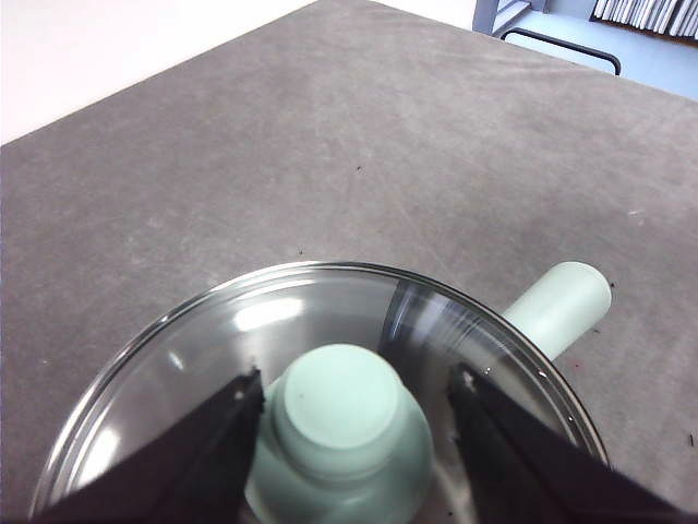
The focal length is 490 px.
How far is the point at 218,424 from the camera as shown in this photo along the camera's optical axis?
9.3cm

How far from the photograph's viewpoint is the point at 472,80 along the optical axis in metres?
0.626

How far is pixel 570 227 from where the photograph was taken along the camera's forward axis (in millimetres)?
442

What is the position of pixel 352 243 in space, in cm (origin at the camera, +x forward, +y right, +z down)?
(41.4, -0.4, -1.6)

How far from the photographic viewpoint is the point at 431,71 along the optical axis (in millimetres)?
637

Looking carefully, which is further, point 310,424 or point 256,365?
point 256,365

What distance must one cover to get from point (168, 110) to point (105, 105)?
6.8 centimetres

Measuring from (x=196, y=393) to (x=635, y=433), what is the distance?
10.85 inches

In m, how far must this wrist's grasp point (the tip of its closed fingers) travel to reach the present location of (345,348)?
0.011

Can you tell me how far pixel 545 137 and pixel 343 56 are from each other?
283 millimetres

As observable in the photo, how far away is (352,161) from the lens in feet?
1.626

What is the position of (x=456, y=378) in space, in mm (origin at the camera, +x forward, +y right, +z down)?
(113, 23, 26)

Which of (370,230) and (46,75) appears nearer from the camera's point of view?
(370,230)

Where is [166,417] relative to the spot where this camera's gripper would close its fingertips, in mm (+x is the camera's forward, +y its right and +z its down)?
(39, -63, 21)

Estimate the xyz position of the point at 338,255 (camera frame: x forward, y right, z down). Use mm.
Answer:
(404, -15, -5)

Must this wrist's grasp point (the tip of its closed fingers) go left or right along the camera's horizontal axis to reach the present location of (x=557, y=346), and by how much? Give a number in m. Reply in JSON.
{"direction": "right", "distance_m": 0.088}

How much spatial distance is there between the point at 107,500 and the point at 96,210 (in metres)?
0.406

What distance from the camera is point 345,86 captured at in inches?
23.49

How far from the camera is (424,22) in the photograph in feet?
2.435

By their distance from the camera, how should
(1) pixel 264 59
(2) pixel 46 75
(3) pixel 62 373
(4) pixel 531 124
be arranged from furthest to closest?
(1) pixel 264 59 → (4) pixel 531 124 → (2) pixel 46 75 → (3) pixel 62 373

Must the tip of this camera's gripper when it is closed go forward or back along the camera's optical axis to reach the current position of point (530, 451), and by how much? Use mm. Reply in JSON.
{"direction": "back", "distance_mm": 42}

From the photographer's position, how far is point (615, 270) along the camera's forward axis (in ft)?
1.342

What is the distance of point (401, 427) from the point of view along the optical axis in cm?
11.3

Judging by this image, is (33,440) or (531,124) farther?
(531,124)

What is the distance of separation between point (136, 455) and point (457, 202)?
407 mm

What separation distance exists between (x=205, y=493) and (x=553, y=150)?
1.711 ft

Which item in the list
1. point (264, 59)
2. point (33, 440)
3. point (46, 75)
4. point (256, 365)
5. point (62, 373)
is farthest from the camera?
point (264, 59)
